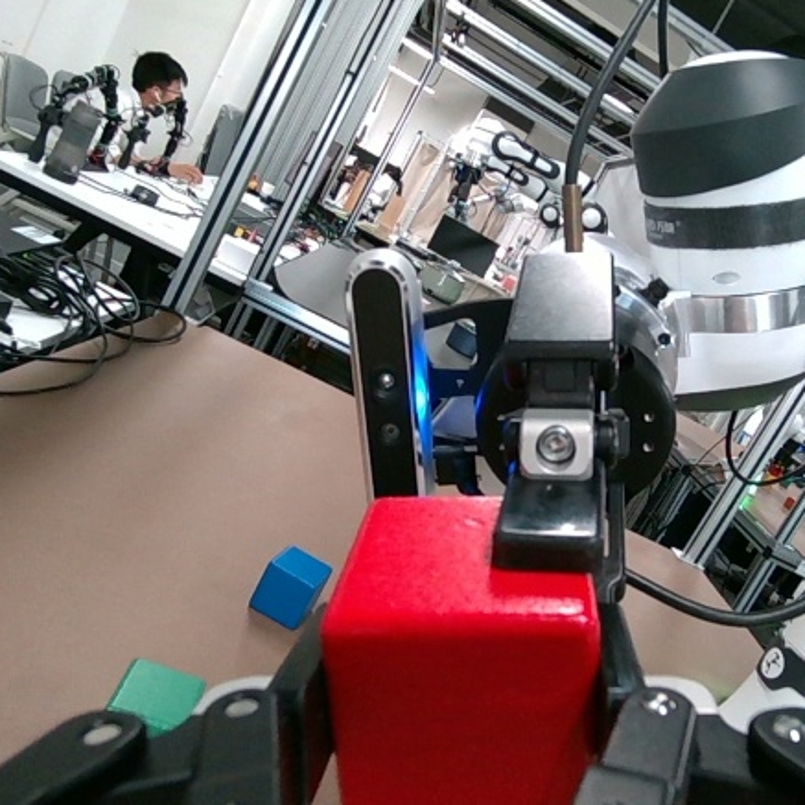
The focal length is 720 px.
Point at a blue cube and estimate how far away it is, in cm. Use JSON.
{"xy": [288, 592], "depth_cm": 67.0}
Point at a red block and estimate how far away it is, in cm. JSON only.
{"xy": [463, 662], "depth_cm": 12.5}
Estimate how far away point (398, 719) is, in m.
0.128
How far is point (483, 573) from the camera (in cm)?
13.6
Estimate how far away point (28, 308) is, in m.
0.991
